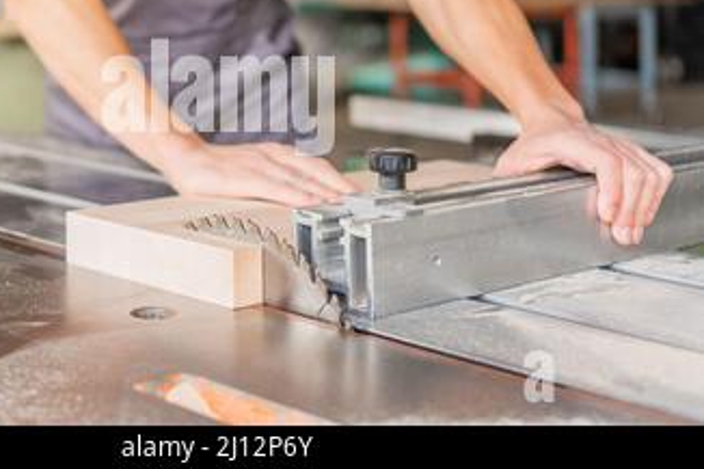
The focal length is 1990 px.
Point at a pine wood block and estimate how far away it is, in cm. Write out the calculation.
Location: (201, 253)
Edges: (72, 262), (486, 176)
Size in the image = √((486 − 72)² + (262 − 176)²) = 423 px
Actual size ≈ 41.4 cm
Distance from the camera = focal length × actual size / size in the image = 1990 × 41.4 / 423 = 194.8 cm
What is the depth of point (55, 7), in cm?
240.6
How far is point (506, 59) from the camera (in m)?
2.427
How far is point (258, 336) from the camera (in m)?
1.802
